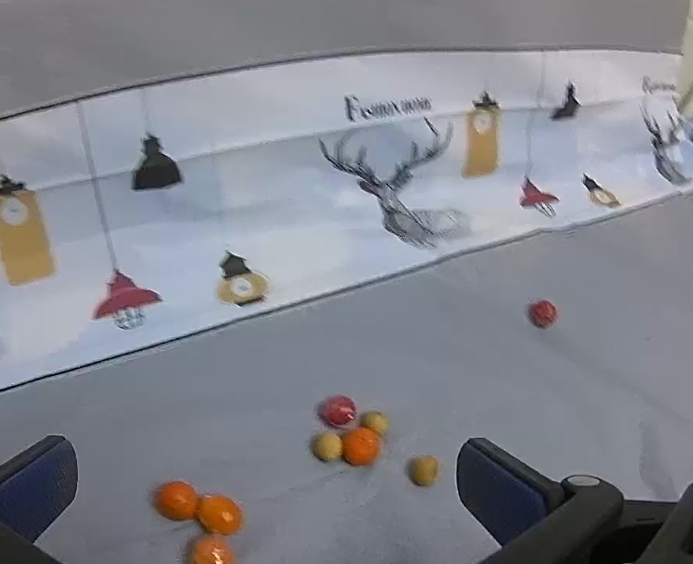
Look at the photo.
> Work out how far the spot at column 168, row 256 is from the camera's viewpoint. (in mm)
665 millimetres
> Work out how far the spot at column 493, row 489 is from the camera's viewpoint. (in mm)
120 millimetres
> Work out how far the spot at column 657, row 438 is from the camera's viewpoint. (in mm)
615 millimetres
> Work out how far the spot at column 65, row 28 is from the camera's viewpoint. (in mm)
488 millimetres
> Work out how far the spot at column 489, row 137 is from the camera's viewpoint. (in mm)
801 millimetres
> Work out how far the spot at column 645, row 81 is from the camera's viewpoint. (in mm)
901 millimetres
